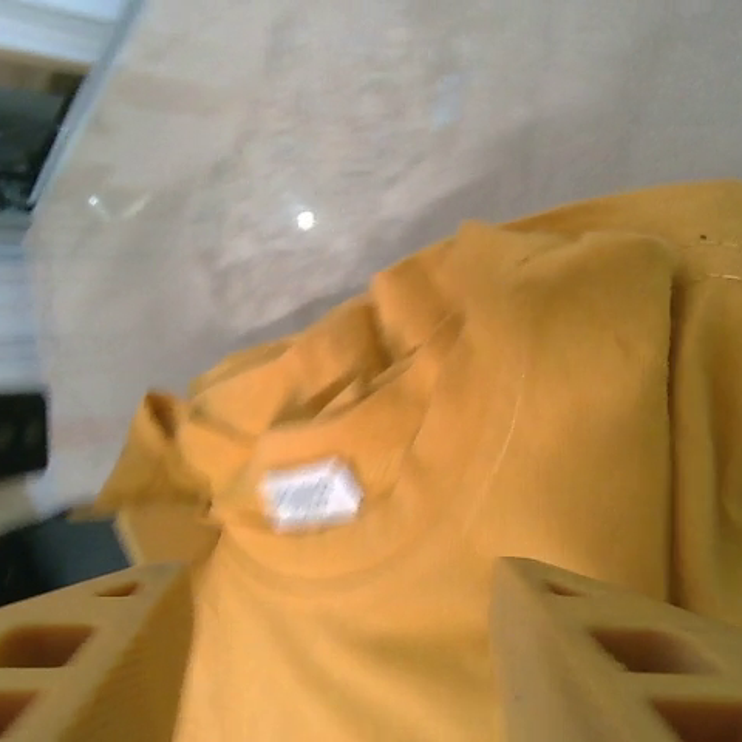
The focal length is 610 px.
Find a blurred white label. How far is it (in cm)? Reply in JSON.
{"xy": [306, 493], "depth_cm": 17.6}
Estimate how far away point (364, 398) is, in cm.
15.8
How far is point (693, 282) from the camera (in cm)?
10.5
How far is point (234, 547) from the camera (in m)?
0.222
